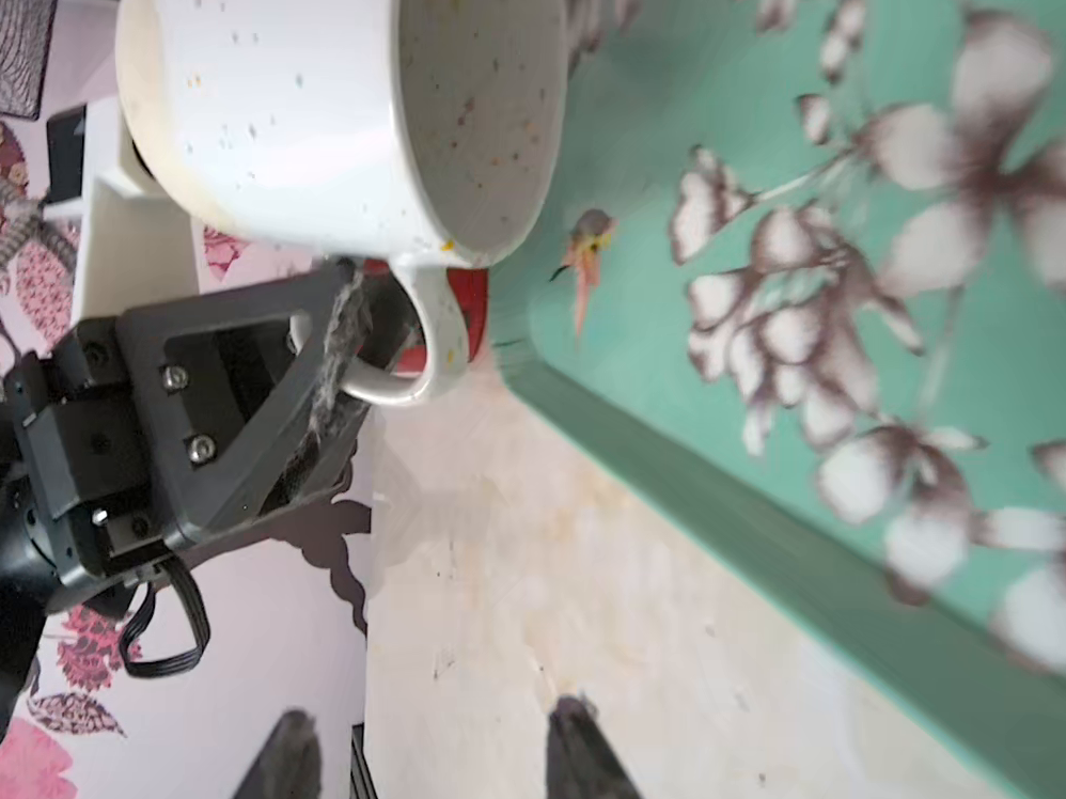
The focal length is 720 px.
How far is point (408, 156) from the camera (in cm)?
15.0
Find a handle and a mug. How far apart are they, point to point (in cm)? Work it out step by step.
Handle: pixel (375, 386), depth ~ 19.8 cm
Mug: pixel (340, 26), depth ~ 14.5 cm
Gap across the image ~ 7.1 cm
Depth gap = 19.8 - 14.5 = 5.3 cm
Distance = sqrt(gap across the image**2 + depth gap**2) = sqrt(7.1**2 + 5.3**2) = 8.9 cm
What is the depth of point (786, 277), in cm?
17.8
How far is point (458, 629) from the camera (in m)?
0.44
